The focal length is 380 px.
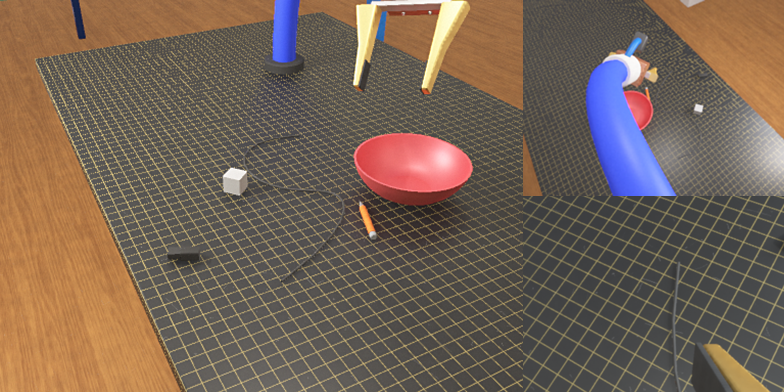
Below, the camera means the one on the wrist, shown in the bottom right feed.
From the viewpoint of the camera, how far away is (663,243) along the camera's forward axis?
1.333 feet

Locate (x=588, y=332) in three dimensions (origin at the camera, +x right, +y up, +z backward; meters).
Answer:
(-0.063, -0.037, -0.359)

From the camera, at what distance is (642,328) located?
0.36 metres

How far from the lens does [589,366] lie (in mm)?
343

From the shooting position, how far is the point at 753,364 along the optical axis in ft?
1.12

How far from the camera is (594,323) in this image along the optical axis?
364 millimetres

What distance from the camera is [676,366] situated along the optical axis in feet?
1.11

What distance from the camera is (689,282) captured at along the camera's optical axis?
0.38m

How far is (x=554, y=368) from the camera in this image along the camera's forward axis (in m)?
0.34

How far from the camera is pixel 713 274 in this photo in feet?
1.27
